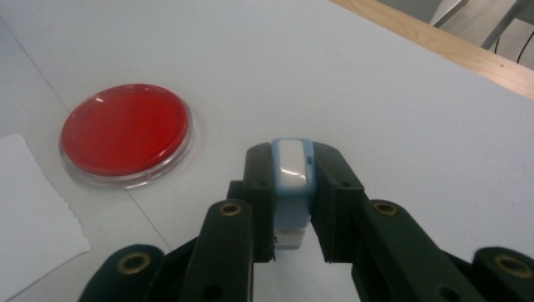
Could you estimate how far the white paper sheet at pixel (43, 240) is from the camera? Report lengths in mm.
141 mm
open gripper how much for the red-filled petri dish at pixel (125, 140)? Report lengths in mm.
78 mm
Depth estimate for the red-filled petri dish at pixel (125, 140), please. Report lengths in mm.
168 mm
